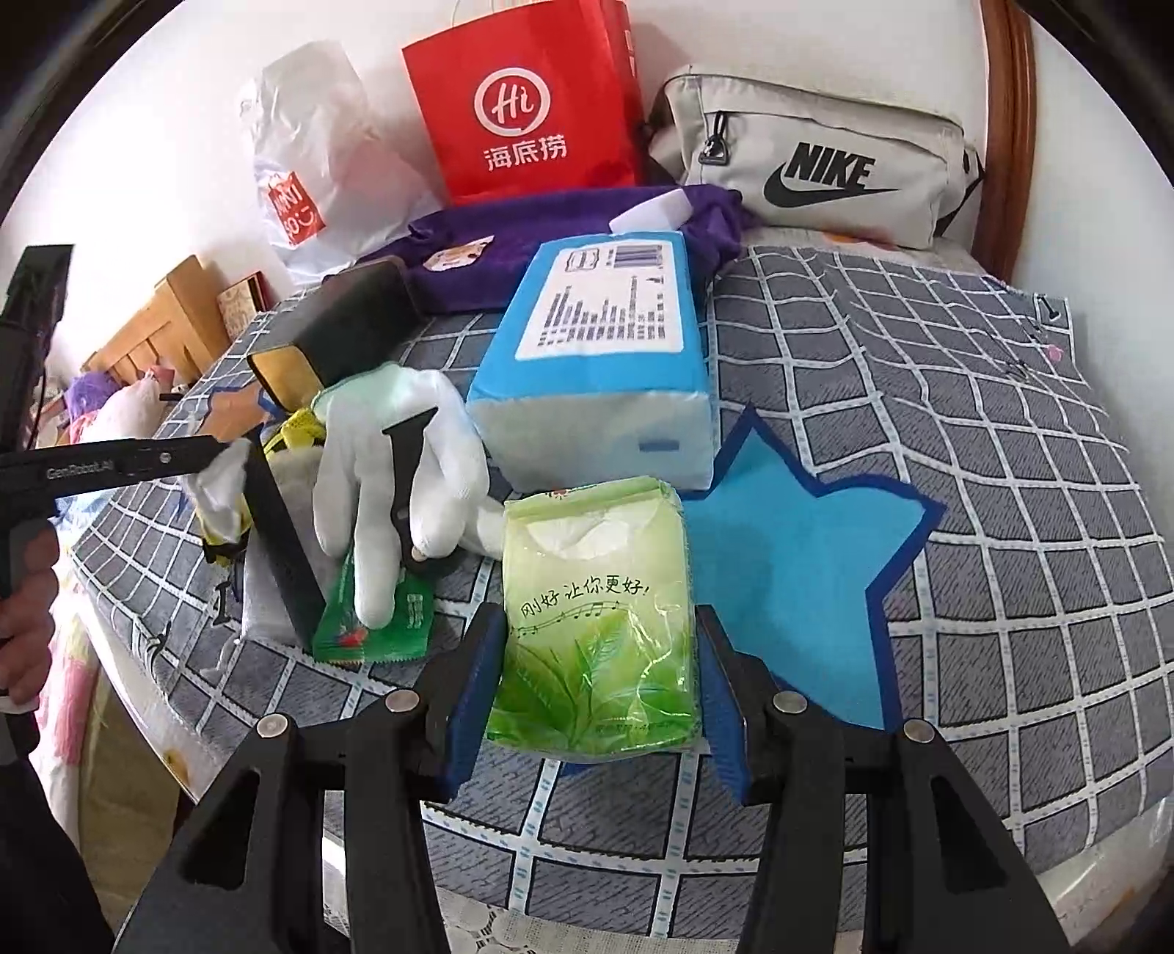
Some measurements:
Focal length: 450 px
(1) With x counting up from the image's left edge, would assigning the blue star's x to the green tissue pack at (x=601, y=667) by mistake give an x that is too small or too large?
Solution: too large
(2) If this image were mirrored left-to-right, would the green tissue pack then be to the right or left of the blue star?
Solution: right
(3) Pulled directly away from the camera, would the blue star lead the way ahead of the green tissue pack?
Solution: yes
